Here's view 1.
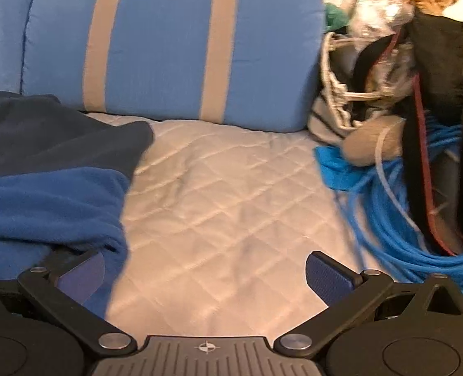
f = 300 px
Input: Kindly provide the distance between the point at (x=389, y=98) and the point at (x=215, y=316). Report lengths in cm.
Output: 43.5
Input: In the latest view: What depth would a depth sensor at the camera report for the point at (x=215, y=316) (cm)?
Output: 23.5
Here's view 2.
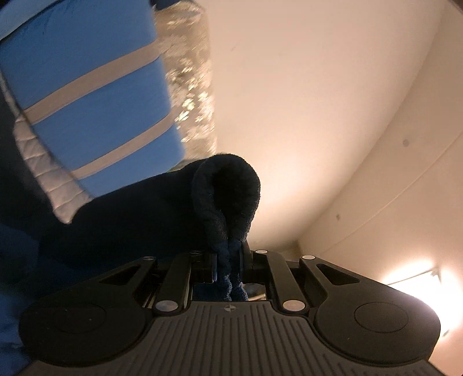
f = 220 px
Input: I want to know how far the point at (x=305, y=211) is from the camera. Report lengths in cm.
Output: 224.3
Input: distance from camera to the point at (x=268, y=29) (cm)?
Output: 62.9
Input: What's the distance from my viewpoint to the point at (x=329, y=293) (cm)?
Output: 6.3
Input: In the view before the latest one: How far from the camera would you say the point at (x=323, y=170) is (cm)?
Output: 46.6
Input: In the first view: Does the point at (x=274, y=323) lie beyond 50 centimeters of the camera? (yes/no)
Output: No.
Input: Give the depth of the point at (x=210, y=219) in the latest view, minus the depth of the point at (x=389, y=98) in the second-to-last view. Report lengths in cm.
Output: -34.9
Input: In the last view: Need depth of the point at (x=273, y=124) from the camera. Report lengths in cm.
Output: 107.0
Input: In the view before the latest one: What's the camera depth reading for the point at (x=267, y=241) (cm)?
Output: 32.1
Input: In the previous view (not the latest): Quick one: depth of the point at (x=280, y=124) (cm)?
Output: 55.0
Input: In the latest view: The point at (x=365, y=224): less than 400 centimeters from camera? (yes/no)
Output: Yes.
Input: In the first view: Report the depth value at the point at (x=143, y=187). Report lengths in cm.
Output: 36.6
